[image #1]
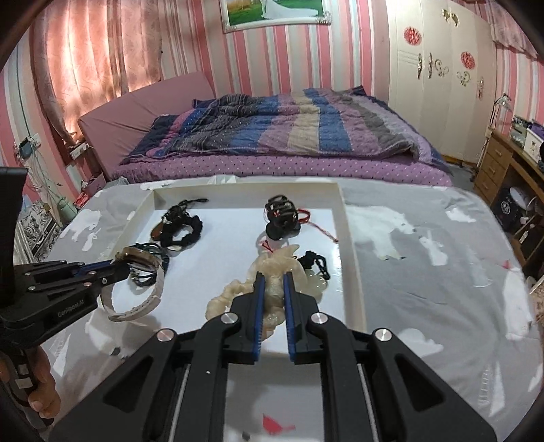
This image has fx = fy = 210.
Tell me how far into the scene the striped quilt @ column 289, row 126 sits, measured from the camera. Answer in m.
1.196 m
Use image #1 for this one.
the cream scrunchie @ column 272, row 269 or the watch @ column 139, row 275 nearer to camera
the cream scrunchie
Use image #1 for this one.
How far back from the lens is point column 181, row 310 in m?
0.211 m
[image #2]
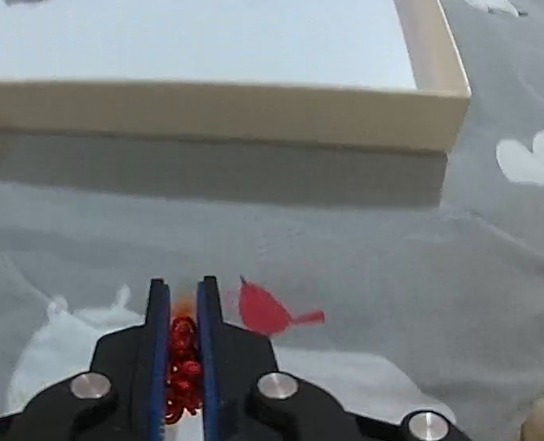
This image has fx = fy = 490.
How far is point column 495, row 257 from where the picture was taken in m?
0.176 m
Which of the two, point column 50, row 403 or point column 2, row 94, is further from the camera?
point column 2, row 94
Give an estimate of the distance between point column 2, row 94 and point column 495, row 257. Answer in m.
0.213 m
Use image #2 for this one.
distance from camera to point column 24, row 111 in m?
0.193 m
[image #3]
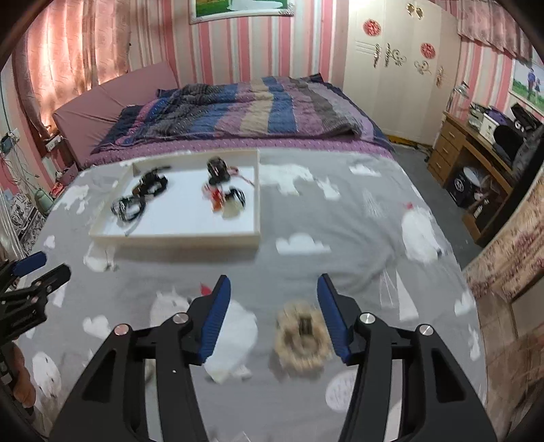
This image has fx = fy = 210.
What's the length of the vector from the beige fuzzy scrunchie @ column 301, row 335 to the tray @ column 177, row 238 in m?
0.218 m
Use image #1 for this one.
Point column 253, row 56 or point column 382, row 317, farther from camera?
point column 253, row 56
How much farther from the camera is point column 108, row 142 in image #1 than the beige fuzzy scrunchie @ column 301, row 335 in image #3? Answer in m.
0.907 m
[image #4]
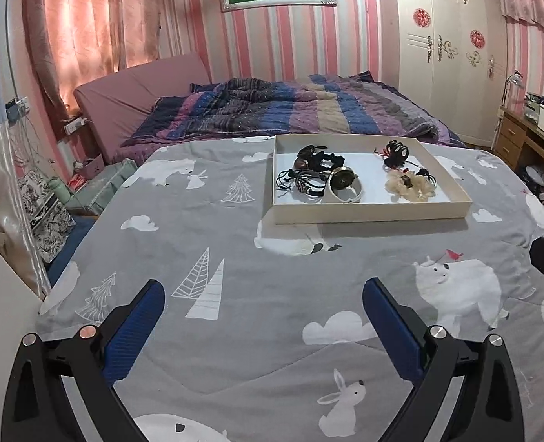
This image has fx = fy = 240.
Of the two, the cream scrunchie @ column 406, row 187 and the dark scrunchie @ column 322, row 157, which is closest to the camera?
the cream scrunchie
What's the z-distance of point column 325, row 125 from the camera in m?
1.180 m
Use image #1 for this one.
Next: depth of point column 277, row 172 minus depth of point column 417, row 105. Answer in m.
-0.583 m
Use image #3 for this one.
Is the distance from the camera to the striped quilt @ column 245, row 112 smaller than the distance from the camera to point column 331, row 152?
no
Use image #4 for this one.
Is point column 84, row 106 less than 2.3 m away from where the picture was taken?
yes
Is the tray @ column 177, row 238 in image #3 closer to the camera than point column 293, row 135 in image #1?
yes
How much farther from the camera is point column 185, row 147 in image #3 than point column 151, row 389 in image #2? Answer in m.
1.015 m
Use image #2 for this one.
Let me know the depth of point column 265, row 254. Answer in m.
0.176 m
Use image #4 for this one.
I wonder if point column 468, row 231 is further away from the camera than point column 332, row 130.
no
